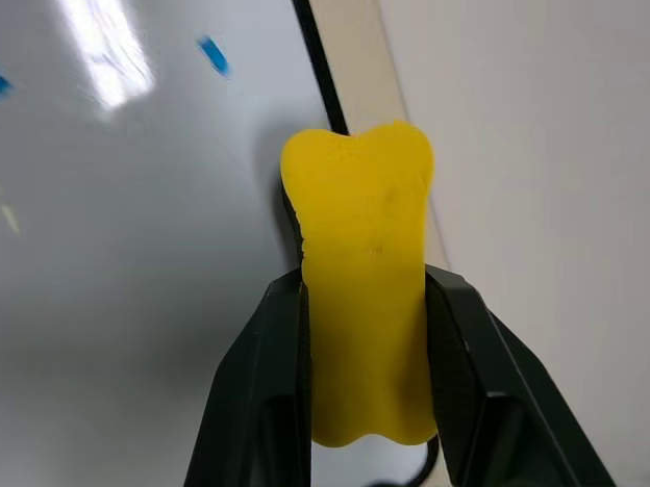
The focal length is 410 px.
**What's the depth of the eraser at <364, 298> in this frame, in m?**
0.085 meters

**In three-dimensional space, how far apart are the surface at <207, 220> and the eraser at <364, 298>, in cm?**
4.1 centimeters

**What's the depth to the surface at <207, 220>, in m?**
0.097 meters

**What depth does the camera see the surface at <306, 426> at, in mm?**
66 millimeters

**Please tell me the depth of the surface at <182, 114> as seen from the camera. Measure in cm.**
9.2 centimeters

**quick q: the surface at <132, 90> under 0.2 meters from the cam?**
Yes

